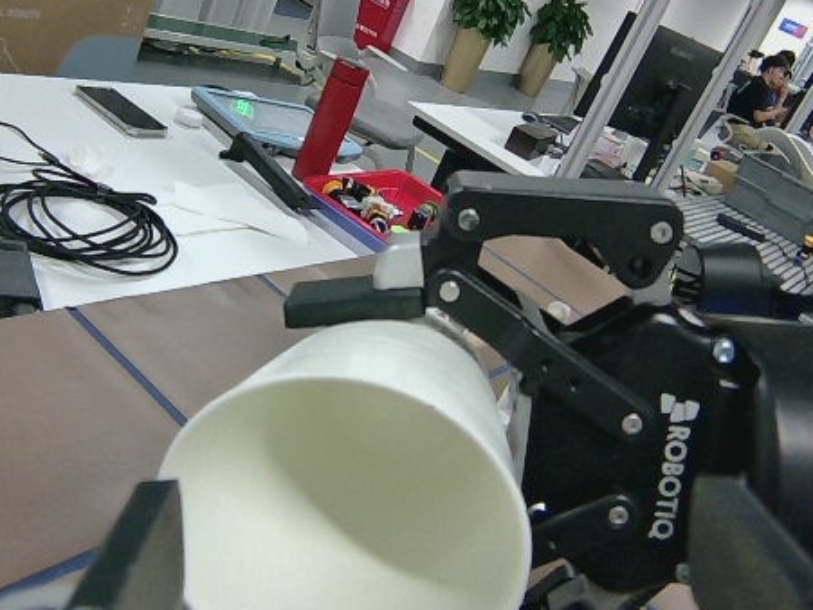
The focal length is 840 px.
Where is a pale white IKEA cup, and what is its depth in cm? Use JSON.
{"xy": [350, 493], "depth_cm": 18.6}
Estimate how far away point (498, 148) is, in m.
2.244
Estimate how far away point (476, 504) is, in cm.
17.3
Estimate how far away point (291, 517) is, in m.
0.185
